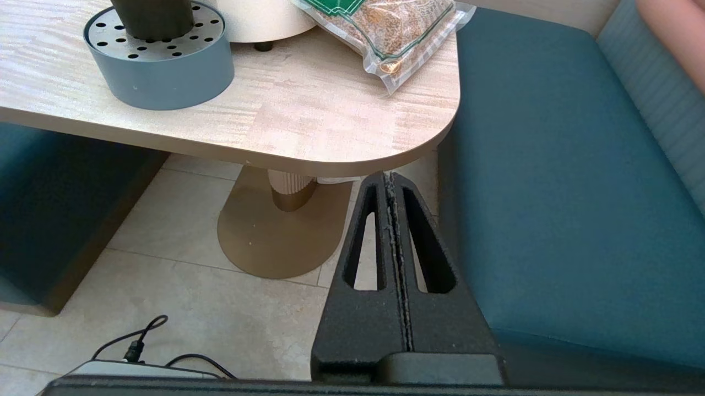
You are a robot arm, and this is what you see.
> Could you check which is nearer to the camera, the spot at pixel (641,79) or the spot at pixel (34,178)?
Comparing how far the spot at pixel (641,79) and the spot at pixel (34,178) are from the camera, the nearer is the spot at pixel (34,178).
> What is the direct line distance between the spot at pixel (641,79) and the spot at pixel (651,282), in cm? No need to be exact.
The distance separating the spot at pixel (641,79) and the spot at pixel (651,282) is roughly 72 centimetres.
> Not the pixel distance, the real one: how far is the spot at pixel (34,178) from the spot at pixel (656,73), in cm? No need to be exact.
Measured in 3D, the distance from the spot at pixel (34,178) to the spot at pixel (656,73) is 152 centimetres.
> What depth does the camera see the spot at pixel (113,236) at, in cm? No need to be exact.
The spot at pixel (113,236) appears at a camera distance of 100 centimetres.
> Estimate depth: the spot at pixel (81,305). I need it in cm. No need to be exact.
Seen from the camera, the spot at pixel (81,305) lies at a depth of 89 centimetres.
